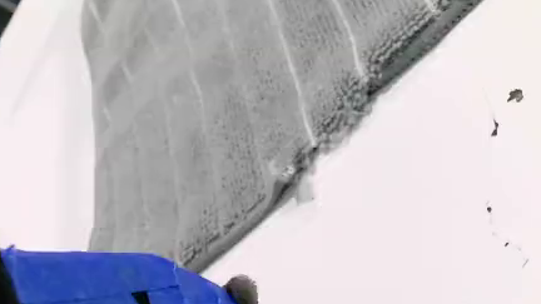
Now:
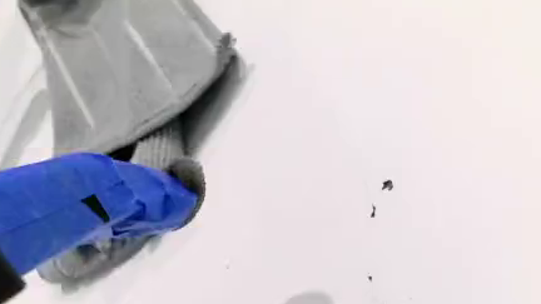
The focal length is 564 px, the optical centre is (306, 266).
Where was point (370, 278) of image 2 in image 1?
[490, 210]
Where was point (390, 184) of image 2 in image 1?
[518, 94]
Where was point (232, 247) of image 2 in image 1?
[318, 175]
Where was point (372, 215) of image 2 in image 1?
[494, 134]
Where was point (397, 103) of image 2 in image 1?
out of view
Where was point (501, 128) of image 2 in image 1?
out of view
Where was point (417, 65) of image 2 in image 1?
out of view
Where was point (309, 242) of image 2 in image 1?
[412, 167]
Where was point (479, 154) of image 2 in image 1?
out of view
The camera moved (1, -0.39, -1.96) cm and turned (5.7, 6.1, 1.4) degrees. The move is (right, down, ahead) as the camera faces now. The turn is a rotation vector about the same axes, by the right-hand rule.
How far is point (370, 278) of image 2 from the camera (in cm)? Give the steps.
In image 1: (490, 210)
Lens distortion: small
Corrected for the turn = (490, 210) rotated by (-5.7, -6.1, -1.4) degrees = (424, 264)
Parallax in x = 424 - 370 = 54 px
Pixels from centre = 424 - 306 = 118 px
Depth = (focal length · move right - pixels from centre · move ahead) / parallax = (564 · 1 - 118 · (-1.96)) / 54 = (564 - (-231.28)) / 54 = 795.28 / 54 = 14.7 cm
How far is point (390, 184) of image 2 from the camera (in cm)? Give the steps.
In image 1: (518, 94)
Lens distortion: small
Corrected for the turn = (518, 94) rotated by (-5.7, -6.1, -1.4) degrees = (444, 154)
Parallax in x = 444 - 390 = 54 px
Pixels from centre = 444 - 306 = 138 px
Depth = (focal length · move right - pixels from centre · move ahead) / parallax = (564 · 1 - 138 · (-1.96)) / 54 = (564 - (-270.48)) / 54 = 834.48 / 54 = 15.5 cm
